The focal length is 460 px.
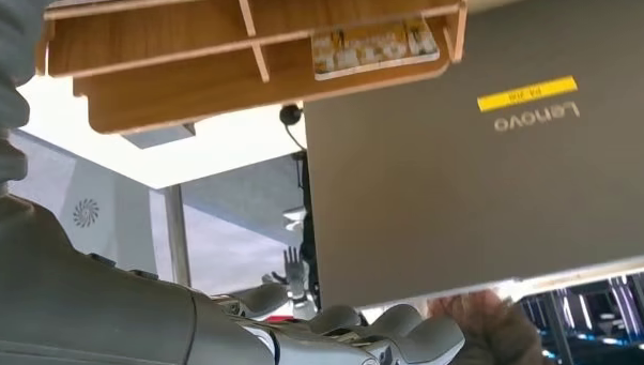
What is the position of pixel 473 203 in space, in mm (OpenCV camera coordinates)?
(102, 14, 305)

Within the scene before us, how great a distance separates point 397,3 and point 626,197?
0.19m

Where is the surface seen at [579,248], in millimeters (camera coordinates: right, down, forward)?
(155, 40, 269)

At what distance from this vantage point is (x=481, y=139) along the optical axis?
33.0 cm

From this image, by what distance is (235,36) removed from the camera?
212 millimetres

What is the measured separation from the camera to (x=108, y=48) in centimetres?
21.5

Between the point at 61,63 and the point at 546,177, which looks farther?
the point at 546,177

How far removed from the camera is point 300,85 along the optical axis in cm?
22.9

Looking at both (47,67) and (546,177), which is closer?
(47,67)

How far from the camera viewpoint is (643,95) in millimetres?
309

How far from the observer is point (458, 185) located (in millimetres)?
315

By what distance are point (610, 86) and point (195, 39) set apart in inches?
11.16

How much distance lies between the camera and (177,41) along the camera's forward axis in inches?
8.41

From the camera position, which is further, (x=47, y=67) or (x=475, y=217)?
(x=475, y=217)

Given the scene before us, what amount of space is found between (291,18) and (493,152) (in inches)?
7.12

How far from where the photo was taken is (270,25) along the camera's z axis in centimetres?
21.2

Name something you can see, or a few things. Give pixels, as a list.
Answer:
- patterned card (376, 45)

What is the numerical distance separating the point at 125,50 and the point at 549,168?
0.26 m
